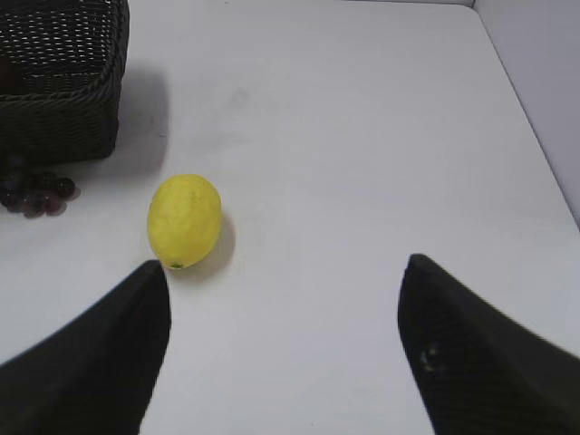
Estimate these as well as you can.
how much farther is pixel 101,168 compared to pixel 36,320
3.6 inches.
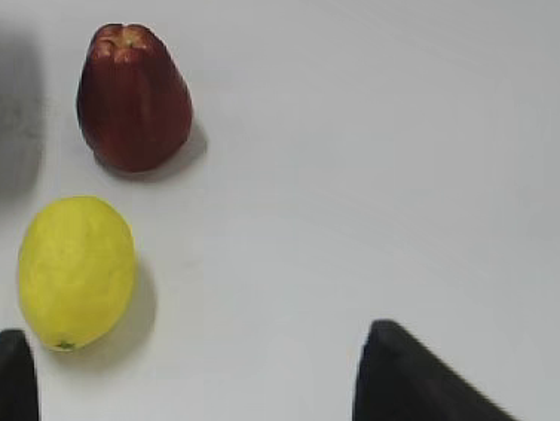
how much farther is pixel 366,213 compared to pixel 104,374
2.8 inches.
